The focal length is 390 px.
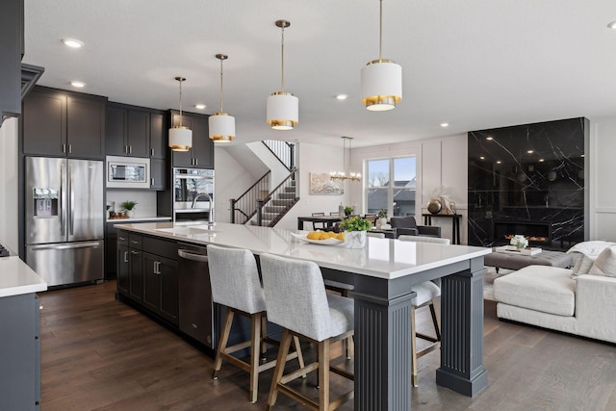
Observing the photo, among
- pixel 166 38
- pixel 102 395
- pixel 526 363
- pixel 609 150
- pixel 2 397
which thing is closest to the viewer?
pixel 2 397

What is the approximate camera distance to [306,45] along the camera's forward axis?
12.1ft

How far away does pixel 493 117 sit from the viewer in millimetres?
7008

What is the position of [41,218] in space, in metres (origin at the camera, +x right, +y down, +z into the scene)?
(-3.39, 0.16, 4.93)

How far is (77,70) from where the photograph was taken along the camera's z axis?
437 centimetres

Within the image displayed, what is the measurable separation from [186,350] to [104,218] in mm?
3197

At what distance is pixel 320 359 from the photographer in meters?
1.95

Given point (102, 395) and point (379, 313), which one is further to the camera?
point (102, 395)

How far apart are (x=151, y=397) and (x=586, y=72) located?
539cm

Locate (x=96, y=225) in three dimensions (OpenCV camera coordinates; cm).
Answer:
(-293, 28, 536)

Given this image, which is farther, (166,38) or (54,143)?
(54,143)

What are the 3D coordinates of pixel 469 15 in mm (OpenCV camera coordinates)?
(1283, -1510, 3080)

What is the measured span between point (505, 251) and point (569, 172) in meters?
3.03

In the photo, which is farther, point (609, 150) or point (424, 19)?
point (609, 150)

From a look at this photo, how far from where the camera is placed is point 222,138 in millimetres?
3824

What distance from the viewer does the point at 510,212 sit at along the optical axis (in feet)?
25.9

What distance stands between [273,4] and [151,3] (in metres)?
0.92

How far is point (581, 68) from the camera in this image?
433 centimetres

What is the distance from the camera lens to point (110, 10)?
9.81 ft

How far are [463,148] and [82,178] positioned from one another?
25.0 ft

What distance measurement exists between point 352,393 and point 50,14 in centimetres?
353

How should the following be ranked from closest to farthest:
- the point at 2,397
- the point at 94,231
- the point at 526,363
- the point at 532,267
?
the point at 2,397 → the point at 526,363 → the point at 532,267 → the point at 94,231

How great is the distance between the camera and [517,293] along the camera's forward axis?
146 inches
